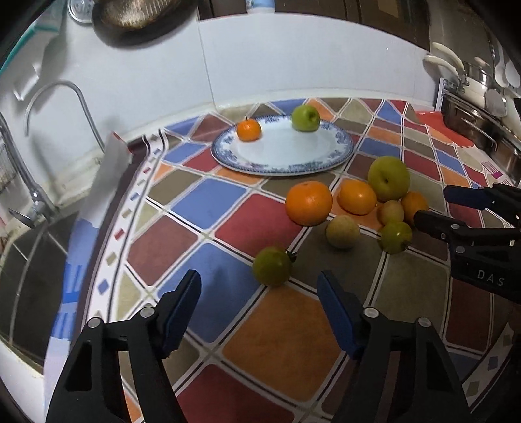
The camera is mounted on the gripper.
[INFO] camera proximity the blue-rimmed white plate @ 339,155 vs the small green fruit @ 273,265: small green fruit
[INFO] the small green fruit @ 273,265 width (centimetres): 3
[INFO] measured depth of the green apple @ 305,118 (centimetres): 29
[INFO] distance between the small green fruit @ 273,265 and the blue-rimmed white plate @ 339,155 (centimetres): 19
